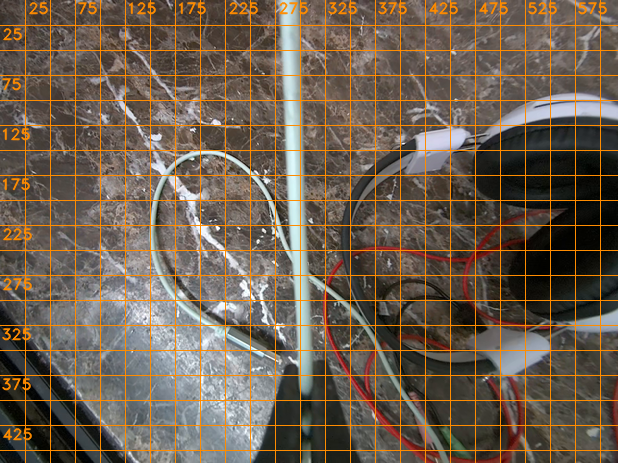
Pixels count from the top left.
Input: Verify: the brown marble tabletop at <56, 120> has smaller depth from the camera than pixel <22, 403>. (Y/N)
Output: N
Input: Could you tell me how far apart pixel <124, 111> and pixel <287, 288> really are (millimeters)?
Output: 225 millimetres
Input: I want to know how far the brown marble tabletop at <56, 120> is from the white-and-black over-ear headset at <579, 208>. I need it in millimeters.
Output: 464 millimetres
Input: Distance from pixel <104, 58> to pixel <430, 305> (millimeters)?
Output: 390 millimetres
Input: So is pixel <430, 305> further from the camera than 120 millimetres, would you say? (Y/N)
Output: Y
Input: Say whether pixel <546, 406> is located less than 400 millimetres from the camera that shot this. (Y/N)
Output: Y
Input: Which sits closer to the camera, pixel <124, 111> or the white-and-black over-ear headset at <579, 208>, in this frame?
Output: The white-and-black over-ear headset at <579, 208>
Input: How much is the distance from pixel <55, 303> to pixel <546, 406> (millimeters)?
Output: 415 millimetres
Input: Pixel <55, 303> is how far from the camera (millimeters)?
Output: 215 millimetres
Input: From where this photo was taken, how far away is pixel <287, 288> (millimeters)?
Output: 227 millimetres
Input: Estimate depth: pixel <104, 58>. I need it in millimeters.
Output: 262 millimetres
